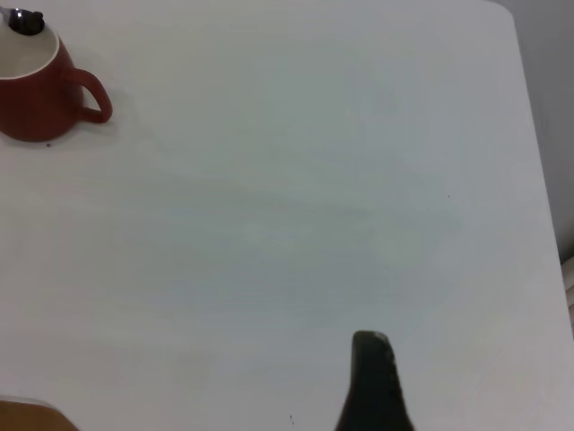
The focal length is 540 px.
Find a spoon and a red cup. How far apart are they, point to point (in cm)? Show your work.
Spoon: pixel (27, 22), depth ≈ 48.7 cm
Red cup: pixel (42, 107), depth ≈ 50.4 cm
Offset in the image plane ≈ 7.2 cm
Depth offset = 50.4 − 48.7 = 1.7 cm
Straight-line distance = √(offset in the image plane² + depth offset²) = √(7.2² + 1.7²) = 7.4 cm
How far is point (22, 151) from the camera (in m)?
0.549
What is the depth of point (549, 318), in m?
0.510
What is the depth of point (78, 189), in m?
0.533
